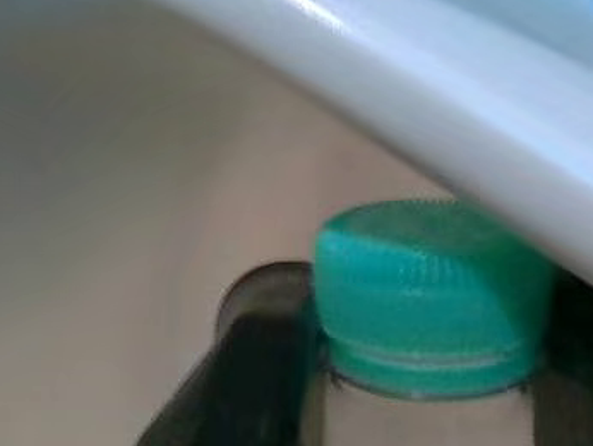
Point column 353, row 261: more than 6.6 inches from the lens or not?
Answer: no
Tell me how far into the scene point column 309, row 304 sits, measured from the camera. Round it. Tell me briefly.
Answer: Point column 309, row 304 is at a depth of 3 inches.
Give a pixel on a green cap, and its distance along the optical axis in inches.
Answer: column 431, row 294, 3 inches
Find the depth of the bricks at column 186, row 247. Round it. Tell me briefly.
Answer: No bricks in view, so I can't say.
